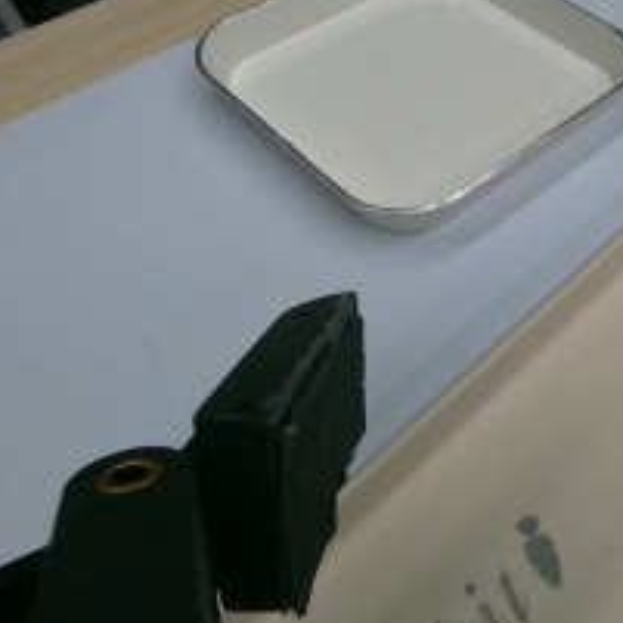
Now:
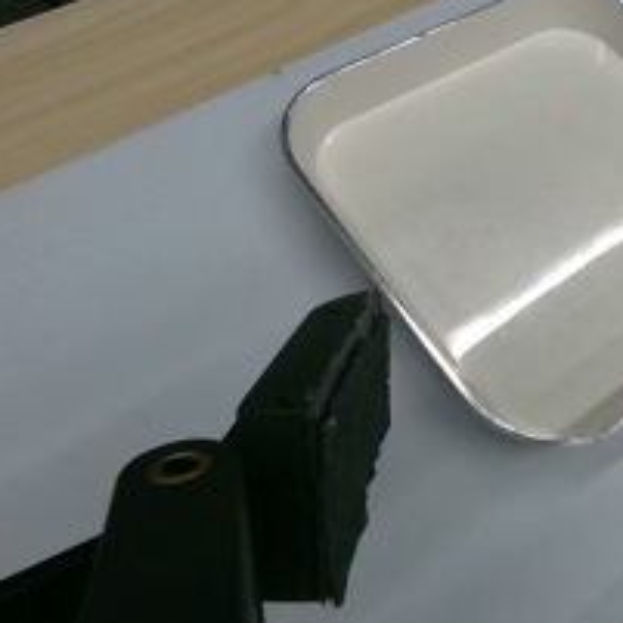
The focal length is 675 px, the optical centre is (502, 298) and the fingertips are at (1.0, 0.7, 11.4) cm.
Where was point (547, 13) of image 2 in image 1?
out of view
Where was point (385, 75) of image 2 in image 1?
[283, 17]
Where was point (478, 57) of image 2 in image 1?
[356, 2]
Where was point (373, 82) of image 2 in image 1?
[273, 22]
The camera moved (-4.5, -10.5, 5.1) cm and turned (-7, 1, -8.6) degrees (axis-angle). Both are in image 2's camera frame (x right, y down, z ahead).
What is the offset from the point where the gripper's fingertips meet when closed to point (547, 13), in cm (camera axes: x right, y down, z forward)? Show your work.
Match in image 1: out of view, so can't triangulate
Depth by eye ~ 27.7 cm
Right of the camera = (x - centre x) * depth / focal length = (547 - 502) * 27.7 / 675 = 1.8 cm
Down from the camera = (y - centre y) * depth / focal length = (13 - 298) * 27.7 / 675 = -11.7 cm
From the fingertips = (right, down, depth) - fingertips = (1.8, -11.7, 27.7) - (1.0, 0.7, 11.4) = (0.8, -12.4, 16.3) cm
Between the fingers? no
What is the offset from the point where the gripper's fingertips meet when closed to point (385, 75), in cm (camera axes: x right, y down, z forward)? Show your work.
Match in image 1: (283, 17)
Lens distortion: small
Corrected for the turn = (283, 17) rotated by (7, -1, 8.6) degrees = (309, -121)
Disparity in y = -121 - 75 = -196 px
Pixels from centre = -121 - 298 = -419 px
Depth = (focal length * move down - pixels from centre * move ahead) / disparity = (675 * (-10.5) - (-419) * 5.1) / (-196) = (-7087.5 - (-2136.9)) / (-196) = -4950.6 / (-196) = 25.3 cm
Right of the camera = (x - centre x) * depth / focal length = (385 - 502) * 25.3 / 675 = -4.4 cm
Down from the camera = (y - centre y) * depth / focal length = (75 - 298) * 25.3 / 675 = -8.4 cm
From the fingertips = (right, down, depth) - fingertips = (-4.4, -8.4, 25.3) - (1.0, 0.7, 11.4) = (-5.4, -9.1, 13.9) cm
Between the fingers? no
